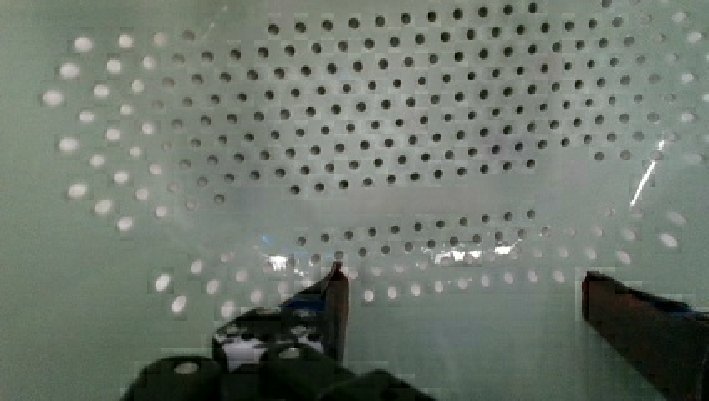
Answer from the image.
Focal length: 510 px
Along the camera's viewing axis, pixel (632, 296) is 14.4 cm out.
From the viewpoint of this photo, pixel (310, 370) is 9.8 cm away.
From where the picture was taken, pixel (268, 383) is about 10.1 cm away.
Pixel (626, 27) sits 16.6 cm from the camera.
Along the camera's viewing axis, pixel (321, 333) is 11.5 cm out.
In this image, the depth of pixel (631, 313) is roughly 14.3 cm.
The camera sees pixel (614, 363) at a depth of 18.1 cm.
Measured point to point, pixel (632, 296) and pixel (631, 313) are 0.5 cm apart.
